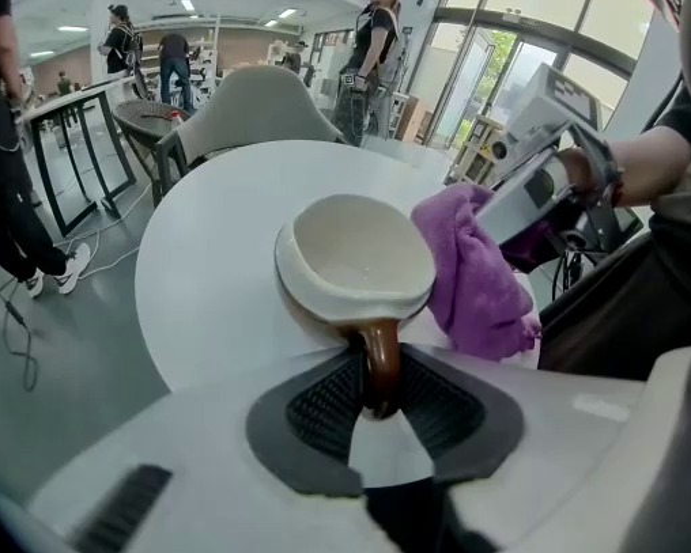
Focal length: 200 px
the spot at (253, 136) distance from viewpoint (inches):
22.0
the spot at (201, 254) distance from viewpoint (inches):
6.3
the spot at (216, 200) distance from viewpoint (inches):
7.8
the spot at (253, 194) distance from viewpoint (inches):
8.7
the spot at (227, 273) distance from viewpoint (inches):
6.3
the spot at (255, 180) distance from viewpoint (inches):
9.3
